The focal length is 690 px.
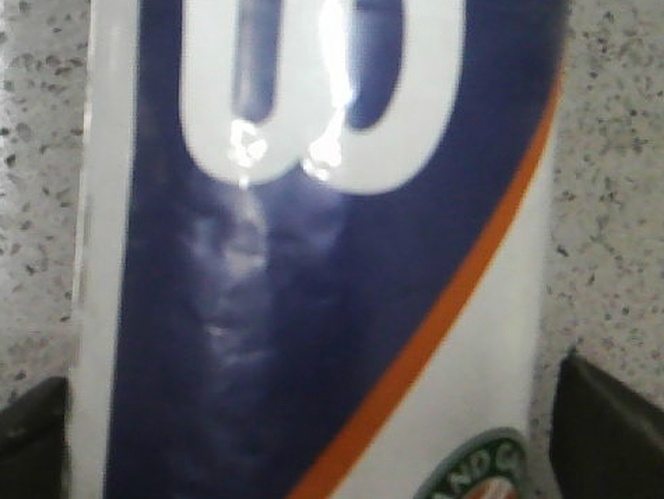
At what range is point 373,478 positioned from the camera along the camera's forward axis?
0.250 ft

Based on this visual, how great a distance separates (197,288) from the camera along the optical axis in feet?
0.23

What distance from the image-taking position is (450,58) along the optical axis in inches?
2.92

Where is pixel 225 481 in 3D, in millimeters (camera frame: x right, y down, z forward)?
(-11, 24, 72)

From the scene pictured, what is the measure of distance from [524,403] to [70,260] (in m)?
0.09

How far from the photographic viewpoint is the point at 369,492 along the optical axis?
3.00 inches

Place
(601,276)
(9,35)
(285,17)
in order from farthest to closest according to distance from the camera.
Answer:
(601,276) > (9,35) > (285,17)

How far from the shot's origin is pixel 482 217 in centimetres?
7.8

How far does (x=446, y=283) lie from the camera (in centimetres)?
7.7

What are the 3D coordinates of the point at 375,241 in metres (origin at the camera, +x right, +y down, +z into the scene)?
(0.005, -0.001, 0.073)

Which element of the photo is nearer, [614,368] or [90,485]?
[90,485]

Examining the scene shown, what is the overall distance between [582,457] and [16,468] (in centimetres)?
8.1

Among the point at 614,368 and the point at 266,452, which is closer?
the point at 266,452

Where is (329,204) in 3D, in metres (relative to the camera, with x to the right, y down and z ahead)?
(0.000, -0.005, 0.071)

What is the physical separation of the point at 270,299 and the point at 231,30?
28 millimetres

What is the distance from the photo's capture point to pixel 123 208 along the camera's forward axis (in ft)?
0.24

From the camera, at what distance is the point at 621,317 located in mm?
177

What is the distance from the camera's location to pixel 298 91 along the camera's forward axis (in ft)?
0.23

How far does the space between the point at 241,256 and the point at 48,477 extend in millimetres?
53

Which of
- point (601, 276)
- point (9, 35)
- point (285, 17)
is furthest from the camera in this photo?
point (601, 276)

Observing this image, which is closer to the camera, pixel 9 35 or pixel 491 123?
pixel 491 123
